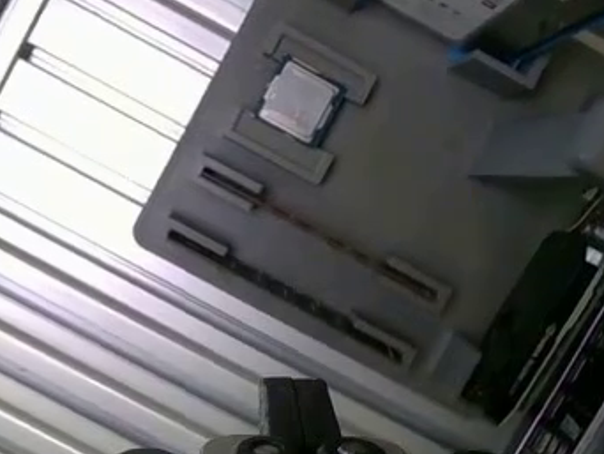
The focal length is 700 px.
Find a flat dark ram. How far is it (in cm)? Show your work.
Location: (546, 311)
Endpoints: (477, 407), (582, 235)
Span in the image = √((582 − 477)² + (407 − 235)²) = 202 px
Real span ≈ 9.2 cm
Distance = focal length × real span ÷ span in the image = 700 × 9.2 ÷ 202 = 31.9 cm
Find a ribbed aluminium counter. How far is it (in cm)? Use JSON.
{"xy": [32, 191], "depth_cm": 37.4}
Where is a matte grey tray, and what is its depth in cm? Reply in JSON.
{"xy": [384, 211], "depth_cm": 36.8}
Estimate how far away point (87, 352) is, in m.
0.381
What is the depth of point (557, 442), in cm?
34.9
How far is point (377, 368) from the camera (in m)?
0.376
